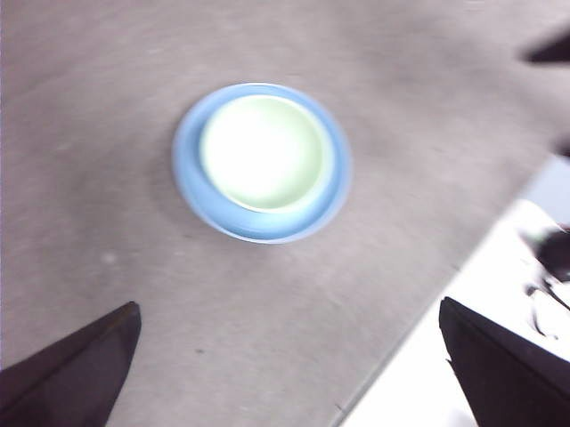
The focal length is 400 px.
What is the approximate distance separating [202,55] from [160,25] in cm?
6.6

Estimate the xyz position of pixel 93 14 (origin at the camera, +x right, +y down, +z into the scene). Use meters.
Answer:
(-0.247, -0.249, 0.506)

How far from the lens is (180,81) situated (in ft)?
1.654

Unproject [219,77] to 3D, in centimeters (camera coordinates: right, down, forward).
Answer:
(-9.2, -17.4, 51.7)

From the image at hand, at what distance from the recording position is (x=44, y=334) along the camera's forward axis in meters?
0.395

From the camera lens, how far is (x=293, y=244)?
18.58 inches

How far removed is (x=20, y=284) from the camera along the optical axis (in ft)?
1.325

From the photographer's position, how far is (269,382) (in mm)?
423

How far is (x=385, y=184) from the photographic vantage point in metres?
0.519

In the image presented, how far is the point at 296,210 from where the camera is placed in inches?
18.78

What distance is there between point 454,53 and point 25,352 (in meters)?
0.657

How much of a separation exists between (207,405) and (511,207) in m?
0.451

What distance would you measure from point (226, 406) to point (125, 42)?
17.40 inches

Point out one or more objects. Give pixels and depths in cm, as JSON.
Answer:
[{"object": "bowl", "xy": [265, 151], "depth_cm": 49.8}, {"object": "plate", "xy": [189, 182], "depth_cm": 45.4}]

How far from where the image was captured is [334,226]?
19.25 inches

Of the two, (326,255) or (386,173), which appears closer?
(326,255)

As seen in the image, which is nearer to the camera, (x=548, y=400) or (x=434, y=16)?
(x=548, y=400)

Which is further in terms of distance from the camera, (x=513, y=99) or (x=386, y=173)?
(x=513, y=99)
